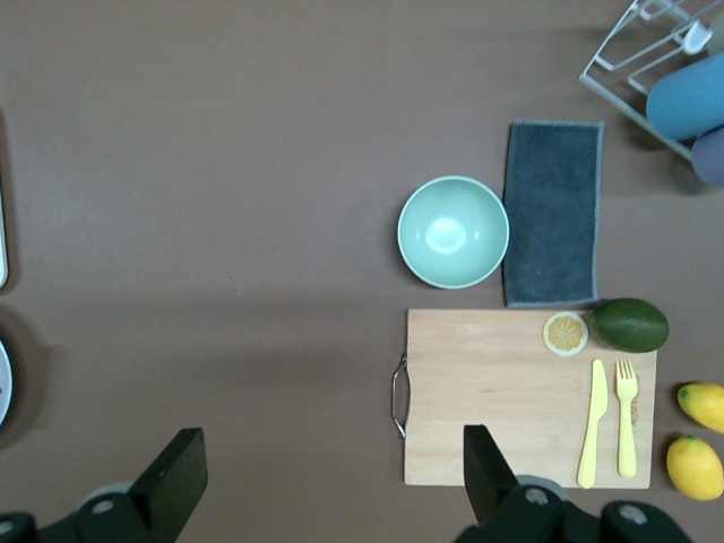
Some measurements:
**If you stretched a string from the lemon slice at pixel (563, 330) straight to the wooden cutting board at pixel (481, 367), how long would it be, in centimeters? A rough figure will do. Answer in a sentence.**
The actual distance between the lemon slice at pixel (563, 330) and the wooden cutting board at pixel (481, 367) is close to 12 cm.

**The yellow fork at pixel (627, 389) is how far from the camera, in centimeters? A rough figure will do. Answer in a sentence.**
The yellow fork at pixel (627, 389) is at a depth of 57 cm.

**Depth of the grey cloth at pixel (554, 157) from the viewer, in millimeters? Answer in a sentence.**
The estimated depth of the grey cloth at pixel (554, 157) from the camera is 564 mm.

